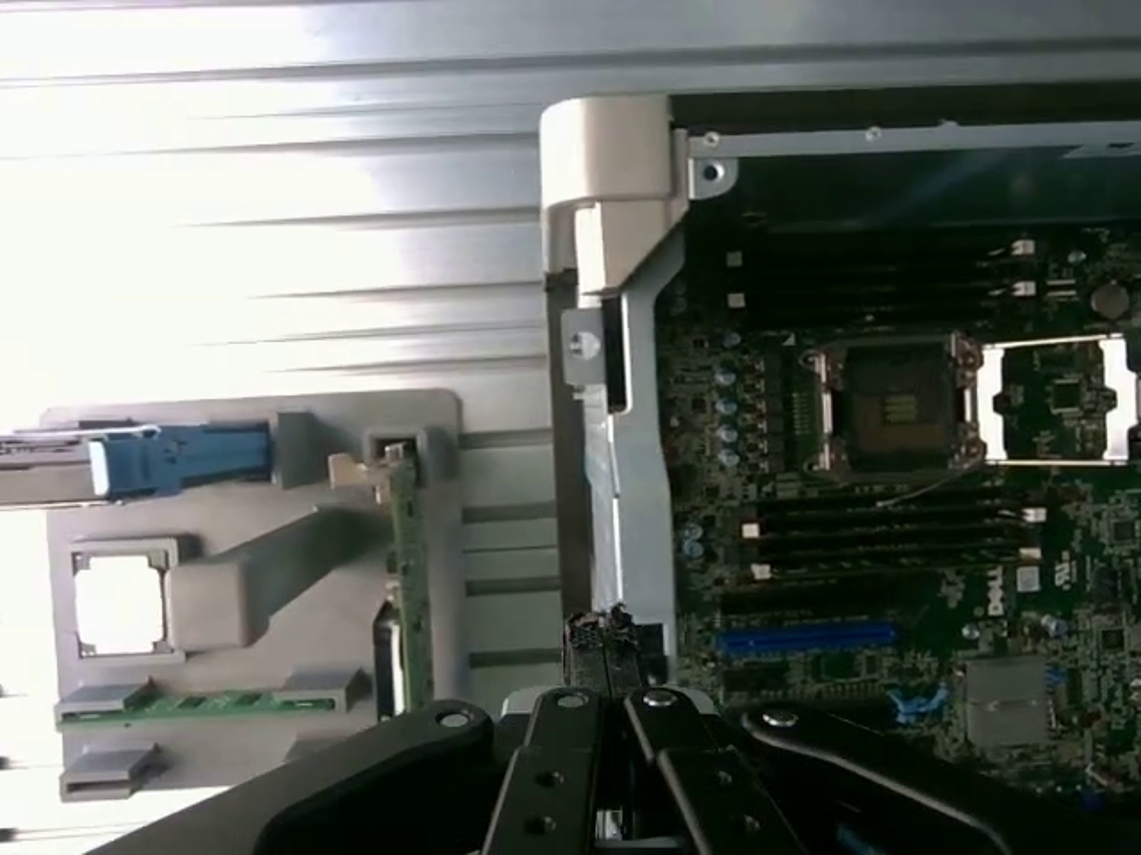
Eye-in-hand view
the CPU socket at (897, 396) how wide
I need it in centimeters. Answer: Around 8.1 centimeters, I'd say.
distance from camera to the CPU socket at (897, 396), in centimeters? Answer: Looks like 36.3 centimeters.
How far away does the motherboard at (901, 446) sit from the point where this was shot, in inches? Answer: The motherboard at (901, 446) sits about 14.3 inches away.
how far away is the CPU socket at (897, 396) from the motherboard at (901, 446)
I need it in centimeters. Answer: About 2.6 centimeters apart.
